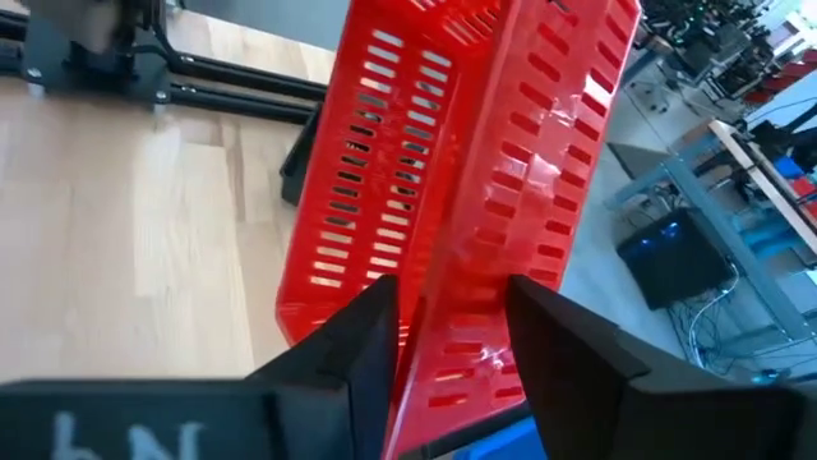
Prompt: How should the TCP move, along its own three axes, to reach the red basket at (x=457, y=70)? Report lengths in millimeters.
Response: Right by 14mm, up by 57mm and forward by 137mm.

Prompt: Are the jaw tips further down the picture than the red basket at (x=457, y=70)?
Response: Yes.

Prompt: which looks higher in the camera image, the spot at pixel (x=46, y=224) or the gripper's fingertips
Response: The spot at pixel (x=46, y=224).

